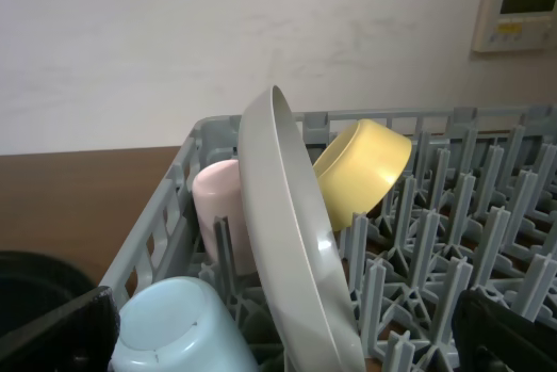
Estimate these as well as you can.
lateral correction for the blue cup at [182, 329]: left
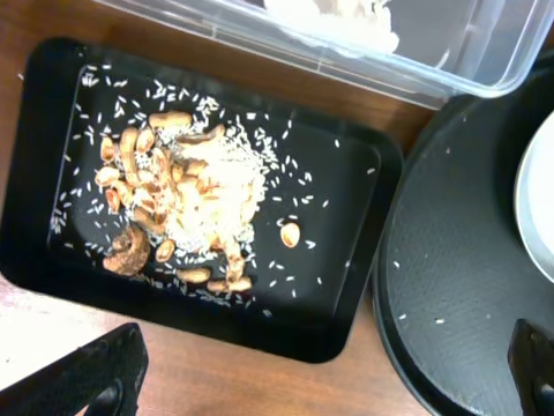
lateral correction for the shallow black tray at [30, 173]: left
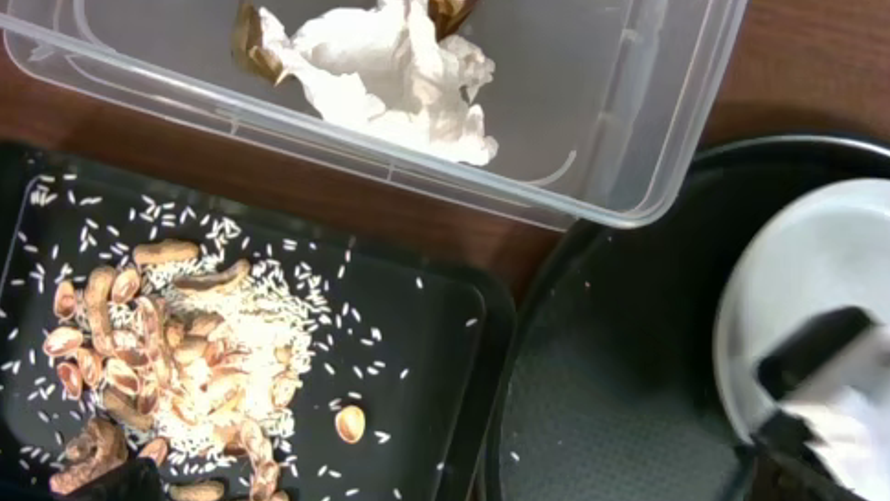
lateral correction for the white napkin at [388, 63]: left
